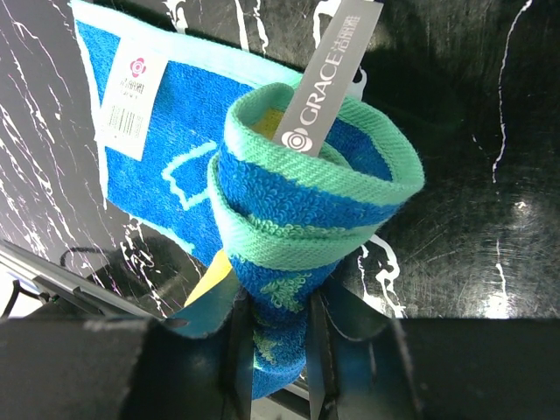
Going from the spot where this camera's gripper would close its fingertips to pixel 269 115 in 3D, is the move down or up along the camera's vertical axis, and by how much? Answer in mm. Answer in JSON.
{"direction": "up", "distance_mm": 48}

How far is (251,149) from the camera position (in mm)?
74

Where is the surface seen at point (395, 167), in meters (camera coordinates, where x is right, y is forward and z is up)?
(0.030, 0.092, 0.012)

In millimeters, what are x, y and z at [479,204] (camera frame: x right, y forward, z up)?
(68, 119, 3)

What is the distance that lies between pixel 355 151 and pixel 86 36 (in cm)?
16.3

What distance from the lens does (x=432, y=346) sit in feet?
0.11

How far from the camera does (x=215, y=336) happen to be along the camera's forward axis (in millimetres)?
60

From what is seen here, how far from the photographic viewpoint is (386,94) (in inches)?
4.67

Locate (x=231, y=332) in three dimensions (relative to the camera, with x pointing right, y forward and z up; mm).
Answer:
(-12, 77, -27)

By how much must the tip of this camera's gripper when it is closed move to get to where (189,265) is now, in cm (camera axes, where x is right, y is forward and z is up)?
(-6.8, 10.5, -1.9)

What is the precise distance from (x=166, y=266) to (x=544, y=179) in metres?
0.25

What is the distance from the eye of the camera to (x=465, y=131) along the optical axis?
0.363 ft

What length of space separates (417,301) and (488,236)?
0.05 m

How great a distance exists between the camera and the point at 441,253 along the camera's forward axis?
136 millimetres

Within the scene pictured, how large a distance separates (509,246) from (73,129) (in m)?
0.28

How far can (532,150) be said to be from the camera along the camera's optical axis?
0.10 meters

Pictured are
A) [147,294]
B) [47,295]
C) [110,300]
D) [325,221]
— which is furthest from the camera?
[47,295]

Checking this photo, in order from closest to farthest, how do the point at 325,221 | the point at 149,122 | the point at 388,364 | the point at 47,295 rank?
the point at 388,364, the point at 325,221, the point at 149,122, the point at 47,295

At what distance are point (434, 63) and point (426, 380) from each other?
0.10 meters

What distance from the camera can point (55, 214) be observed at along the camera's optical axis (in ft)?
1.20

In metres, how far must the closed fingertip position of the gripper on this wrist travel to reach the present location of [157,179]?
0.10

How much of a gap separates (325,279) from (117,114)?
157mm

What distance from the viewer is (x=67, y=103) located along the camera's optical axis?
0.784 feet

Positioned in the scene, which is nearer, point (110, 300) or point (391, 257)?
point (391, 257)

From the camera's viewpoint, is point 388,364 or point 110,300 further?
point 110,300

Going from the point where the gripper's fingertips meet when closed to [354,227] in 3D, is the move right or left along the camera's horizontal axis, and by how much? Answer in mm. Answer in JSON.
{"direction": "right", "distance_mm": 18}

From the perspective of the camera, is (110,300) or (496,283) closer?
(496,283)
